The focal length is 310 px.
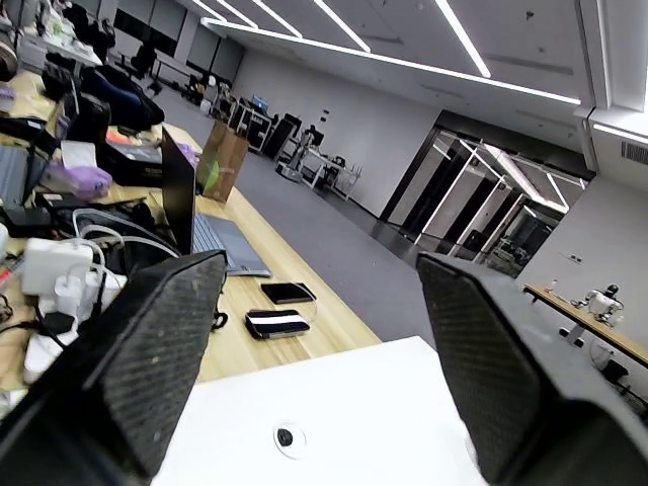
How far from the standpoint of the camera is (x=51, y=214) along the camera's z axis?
63.5 cm

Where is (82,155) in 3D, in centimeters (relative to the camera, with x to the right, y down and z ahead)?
(-61.0, -24.2, 78.4)

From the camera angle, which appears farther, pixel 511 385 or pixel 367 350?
pixel 367 350

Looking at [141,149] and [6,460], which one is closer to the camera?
[6,460]

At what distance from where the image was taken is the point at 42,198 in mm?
665

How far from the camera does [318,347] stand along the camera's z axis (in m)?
0.699

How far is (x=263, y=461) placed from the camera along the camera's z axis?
0.412 meters

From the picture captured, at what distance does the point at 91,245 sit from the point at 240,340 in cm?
29.8

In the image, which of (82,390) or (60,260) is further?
(60,260)

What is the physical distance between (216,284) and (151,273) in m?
0.022

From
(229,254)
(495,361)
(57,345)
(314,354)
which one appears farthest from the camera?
(229,254)

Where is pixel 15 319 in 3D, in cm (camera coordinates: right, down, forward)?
(-41.6, 9.4, 41.4)

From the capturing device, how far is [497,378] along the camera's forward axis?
6.1cm

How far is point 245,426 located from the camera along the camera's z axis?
443 millimetres

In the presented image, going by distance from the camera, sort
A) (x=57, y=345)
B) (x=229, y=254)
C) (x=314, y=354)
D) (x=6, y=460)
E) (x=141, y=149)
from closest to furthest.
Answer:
(x=6, y=460) → (x=57, y=345) → (x=314, y=354) → (x=229, y=254) → (x=141, y=149)

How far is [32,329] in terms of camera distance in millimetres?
412

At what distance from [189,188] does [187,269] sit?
664 millimetres

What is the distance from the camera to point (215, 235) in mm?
931

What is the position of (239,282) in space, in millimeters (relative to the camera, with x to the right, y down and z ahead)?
(-211, 83, 783)

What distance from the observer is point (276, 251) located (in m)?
1.069

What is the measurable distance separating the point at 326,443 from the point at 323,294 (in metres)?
0.500

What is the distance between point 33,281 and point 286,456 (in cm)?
42.7

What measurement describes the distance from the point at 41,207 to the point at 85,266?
0.335 metres
